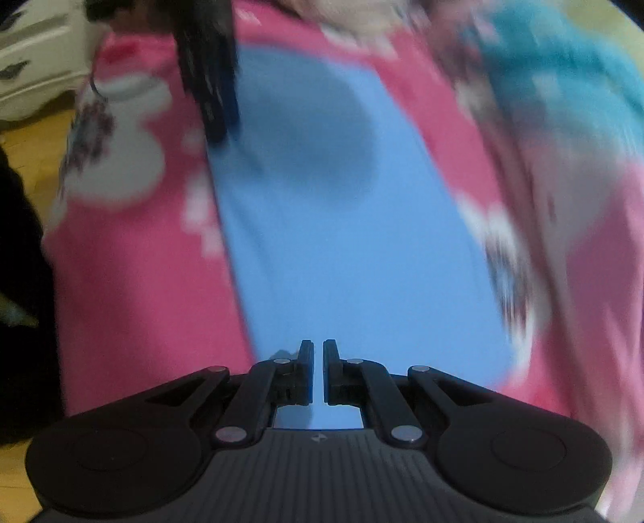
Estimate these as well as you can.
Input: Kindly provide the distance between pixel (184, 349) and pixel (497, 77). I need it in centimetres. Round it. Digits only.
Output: 71
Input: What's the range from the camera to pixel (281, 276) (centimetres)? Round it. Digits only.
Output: 23
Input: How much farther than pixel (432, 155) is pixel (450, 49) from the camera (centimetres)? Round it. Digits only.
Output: 20
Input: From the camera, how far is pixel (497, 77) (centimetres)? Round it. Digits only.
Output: 46
